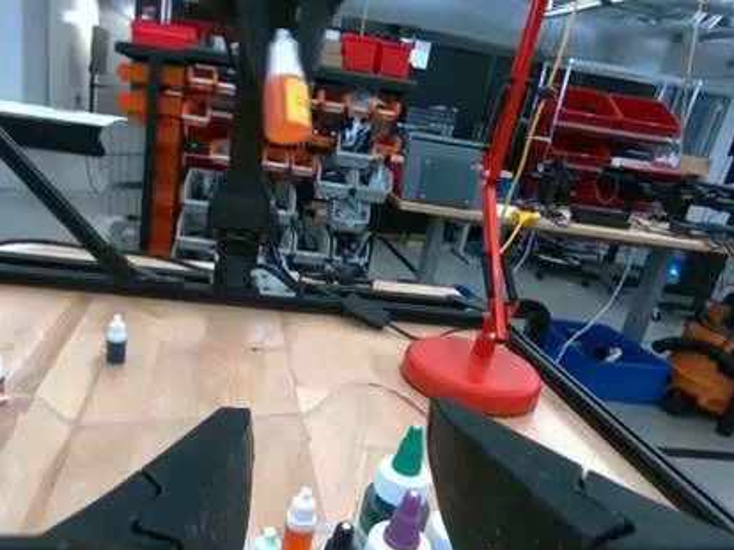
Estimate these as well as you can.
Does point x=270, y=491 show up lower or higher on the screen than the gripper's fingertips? Lower.
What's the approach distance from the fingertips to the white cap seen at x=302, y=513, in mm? Approx. 192 mm.
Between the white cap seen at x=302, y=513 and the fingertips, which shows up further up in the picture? The fingertips.
